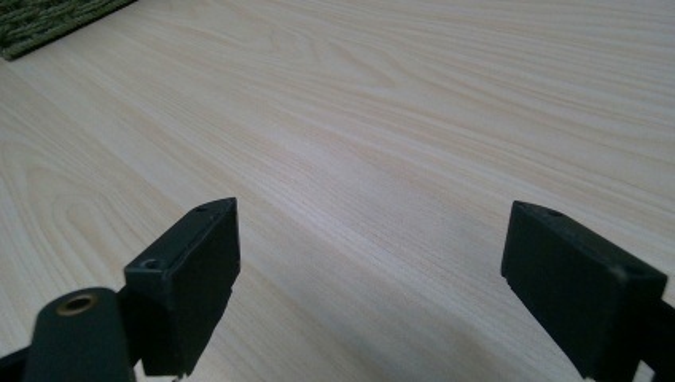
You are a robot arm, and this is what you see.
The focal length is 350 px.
[request] In terms of distance to the camera, which is greater: point (191,206) or point (301,365)? Answer in a sentence.
[reply] Point (191,206) is farther.
[request] whether point (269,312) is farther from the viewer than point (199,42)
(Y/N)
[reply] N
[request] Tell me how far into the scene point (650,255) sits, measured from the camera. (Unit: centimetres) Tell me briefly.
[reply] 12.7 centimetres, roughly.
[request] What's the camera depth reading for point (604,23)? (Unit: centimetres) Answer in a sentence.
[reply] I'd say 21.6 centimetres.
[request] How far back from the lens is point (476,134)? (Unit: centimetres) Answer in a sentence.
[reply] I'd estimate 17.5 centimetres.
[request] What's the 3D distance point (199,42) to point (476,134)? (Unit: centimetres) Tell me briefly.
[reply] About 22.1 centimetres apart.
